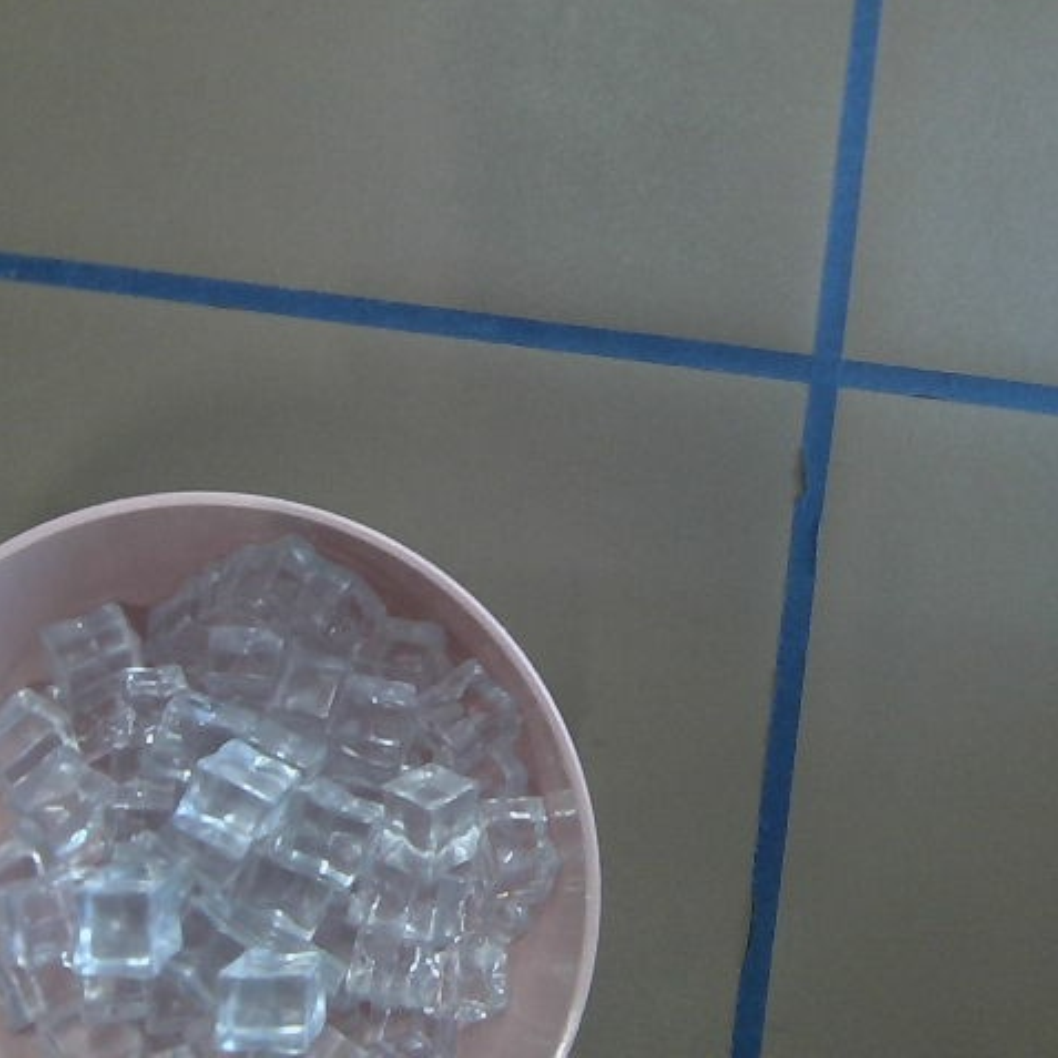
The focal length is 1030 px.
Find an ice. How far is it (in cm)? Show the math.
Position in the image: (269, 990)
Edge pixels: (218, 1000), (324, 1000)
Apparent size = 324 − 218 = 106 px
Physical size ≈ 3.1 cm
Distance from the camera = focal length × physical size ÷ apparent size = 1030 × 3.1 ÷ 106 = 30.1 cm
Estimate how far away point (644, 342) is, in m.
0.363
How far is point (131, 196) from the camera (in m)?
0.366
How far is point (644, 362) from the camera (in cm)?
36.2
